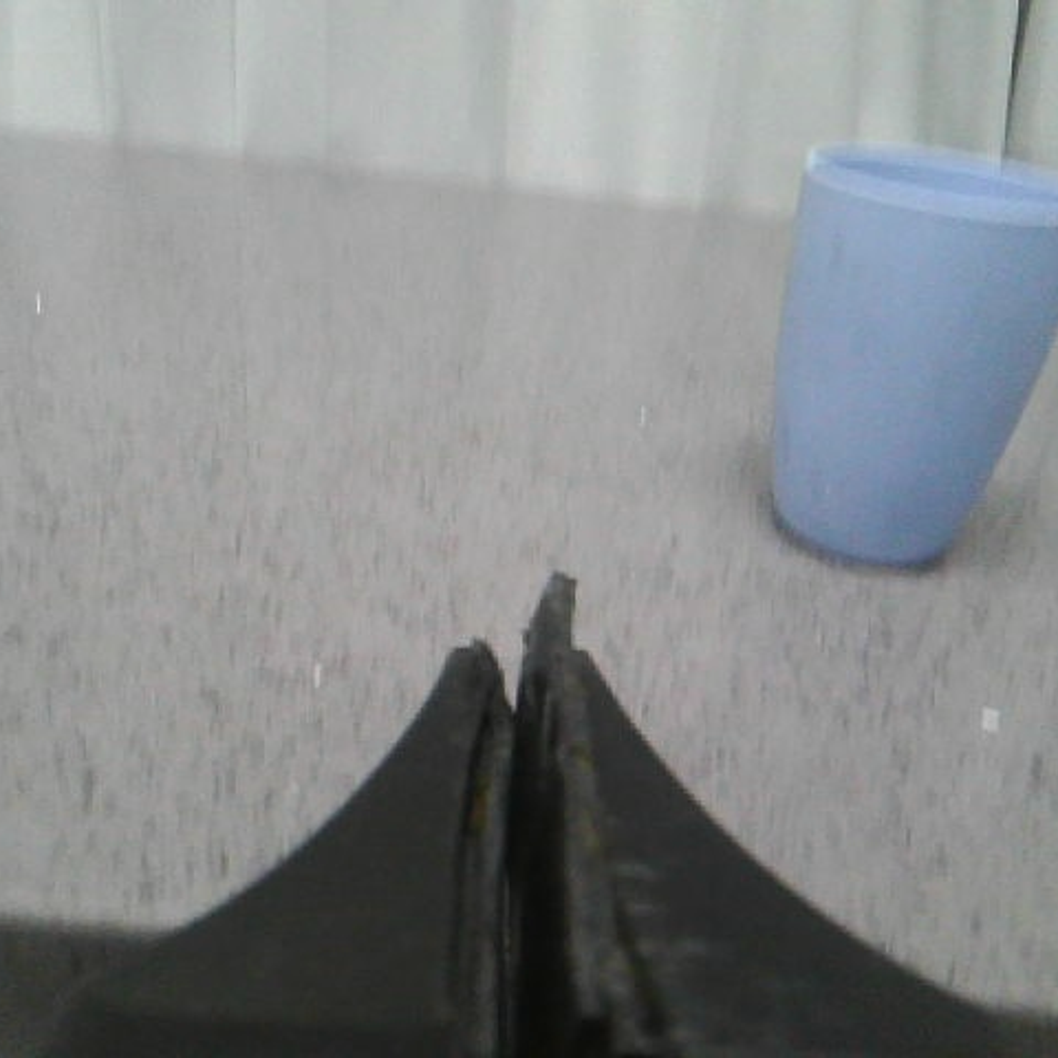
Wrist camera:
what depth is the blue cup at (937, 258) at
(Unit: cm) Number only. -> 26.9
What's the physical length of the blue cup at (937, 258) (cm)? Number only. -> 12.7
